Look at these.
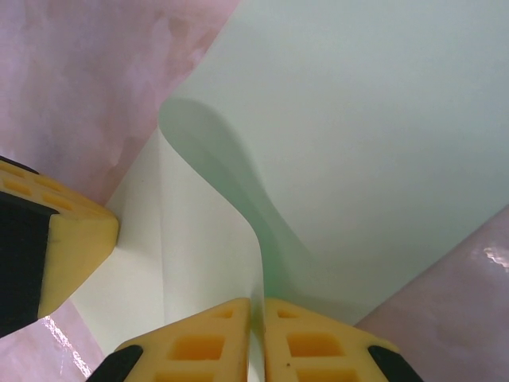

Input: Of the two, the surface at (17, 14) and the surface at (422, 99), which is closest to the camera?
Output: the surface at (422, 99)
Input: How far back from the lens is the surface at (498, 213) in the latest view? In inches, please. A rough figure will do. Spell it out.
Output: three inches
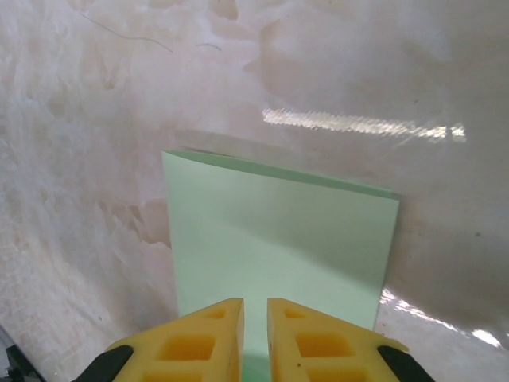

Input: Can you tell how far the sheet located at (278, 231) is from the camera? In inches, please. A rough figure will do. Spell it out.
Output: five inches
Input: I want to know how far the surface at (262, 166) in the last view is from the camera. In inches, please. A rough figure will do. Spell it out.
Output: five inches
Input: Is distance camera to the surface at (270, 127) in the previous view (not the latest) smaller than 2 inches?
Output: no
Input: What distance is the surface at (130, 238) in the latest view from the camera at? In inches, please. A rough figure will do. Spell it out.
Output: seven inches
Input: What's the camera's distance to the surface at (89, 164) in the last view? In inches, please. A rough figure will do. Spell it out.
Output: eight inches
